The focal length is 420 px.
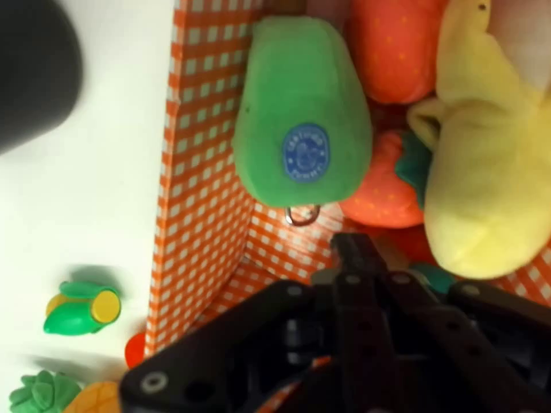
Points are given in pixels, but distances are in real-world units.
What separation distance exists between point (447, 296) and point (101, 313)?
314 millimetres

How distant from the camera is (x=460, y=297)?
11.8 centimetres

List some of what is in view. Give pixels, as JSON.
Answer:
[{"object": "round blue label", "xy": [306, 153]}]

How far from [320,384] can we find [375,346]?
0.047 feet

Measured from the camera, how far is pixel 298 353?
12.4cm

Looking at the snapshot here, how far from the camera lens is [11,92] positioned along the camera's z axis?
22.2cm

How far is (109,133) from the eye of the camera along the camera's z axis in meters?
0.298

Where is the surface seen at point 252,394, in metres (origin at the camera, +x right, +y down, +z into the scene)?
(-0.006, 0.048, 0.106)

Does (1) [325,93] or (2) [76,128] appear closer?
(1) [325,93]

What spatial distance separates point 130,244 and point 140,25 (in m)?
0.172

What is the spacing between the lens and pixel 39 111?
0.250 meters

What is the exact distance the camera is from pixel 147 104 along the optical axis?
0.277m

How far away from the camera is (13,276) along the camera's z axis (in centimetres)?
41.8

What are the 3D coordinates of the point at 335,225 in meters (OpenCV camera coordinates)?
(0.036, 0.011, 0.256)

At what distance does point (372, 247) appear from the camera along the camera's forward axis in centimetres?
15.3

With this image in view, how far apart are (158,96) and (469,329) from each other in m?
0.234

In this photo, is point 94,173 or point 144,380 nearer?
point 144,380

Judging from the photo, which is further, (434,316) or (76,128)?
(76,128)
